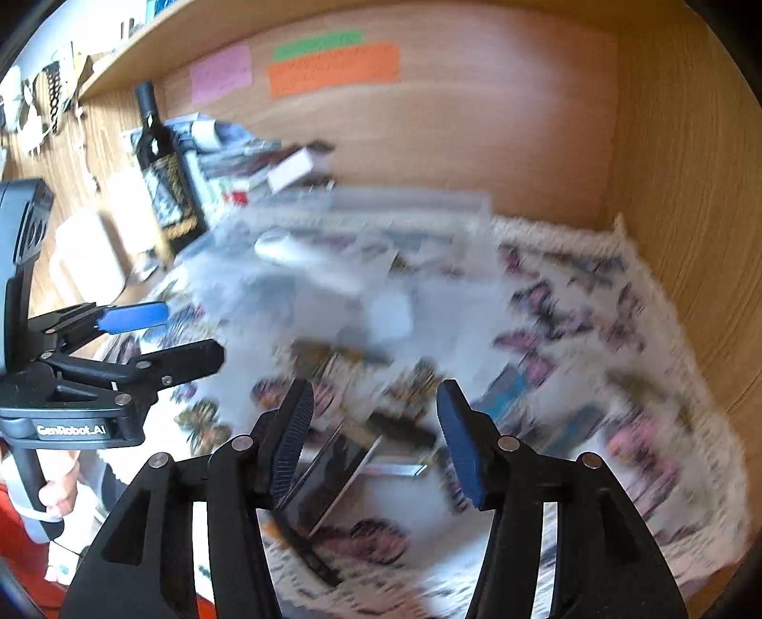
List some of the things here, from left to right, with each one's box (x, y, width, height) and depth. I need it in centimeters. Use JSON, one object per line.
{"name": "dark wine bottle", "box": [135, 81, 73, 180], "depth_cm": 32.8}
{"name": "white plastic handle", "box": [254, 229, 130, 68], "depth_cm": 28.2}
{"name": "orange sticky note", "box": [268, 43, 132, 56], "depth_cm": 29.2}
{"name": "white small box", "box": [268, 148, 63, 46], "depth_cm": 35.5}

